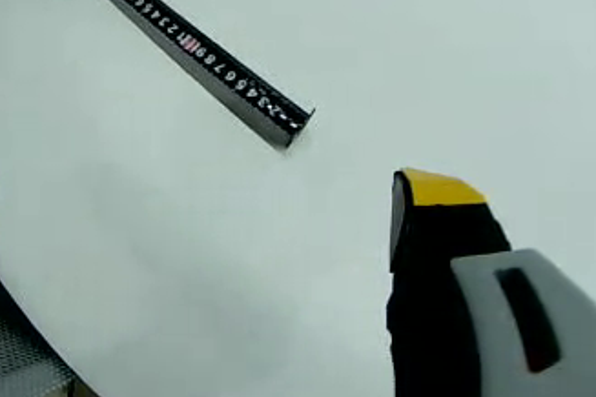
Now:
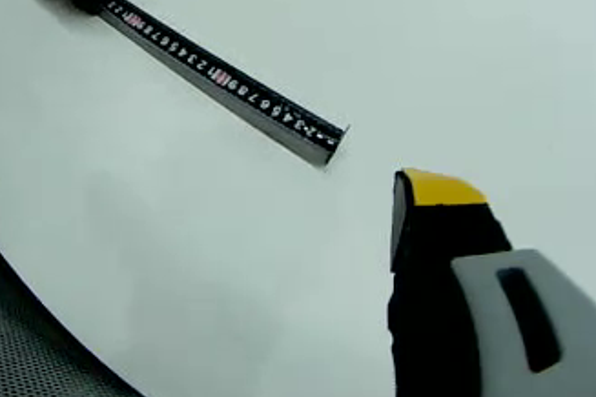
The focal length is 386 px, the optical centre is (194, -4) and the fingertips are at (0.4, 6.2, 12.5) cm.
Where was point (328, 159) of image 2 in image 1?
[290, 142]
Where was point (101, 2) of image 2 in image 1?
out of view
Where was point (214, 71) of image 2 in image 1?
[183, 37]
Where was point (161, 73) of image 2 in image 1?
[133, 35]
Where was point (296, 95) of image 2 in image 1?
[263, 71]
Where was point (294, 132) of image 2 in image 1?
[256, 109]
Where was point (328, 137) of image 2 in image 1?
[291, 119]
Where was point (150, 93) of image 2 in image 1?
[120, 55]
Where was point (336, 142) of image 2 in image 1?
[300, 126]
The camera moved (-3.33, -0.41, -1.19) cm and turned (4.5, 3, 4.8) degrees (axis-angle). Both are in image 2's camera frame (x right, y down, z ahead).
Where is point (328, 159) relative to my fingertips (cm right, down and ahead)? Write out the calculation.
In image 1: (290, 142)
Lens distortion: too large to triangulate
Depth by eye ≈ 23.4 cm
Right of the camera ≈ 9.1 cm
Down from the camera ≈ 11.1 cm
Offset = (right, down, depth) - fingertips = (9.1, 11.1, 23.4) - (0.4, 6.2, 12.5) = (8.7, 4.9, 10.9) cm
Between the fingers? no
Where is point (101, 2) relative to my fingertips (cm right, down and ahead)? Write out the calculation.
In image 1: out of view, so can't triangulate
Depth by eye ≈ 34.7 cm
Right of the camera ≈ -8.6 cm
Down from the camera ≈ 0.6 cm
Offset = (right, down, depth) - fingertips = (-8.6, 0.6, 34.7) - (0.4, 6.2, 12.5) = (-9.0, -5.6, 22.2) cm
Between the fingers? no
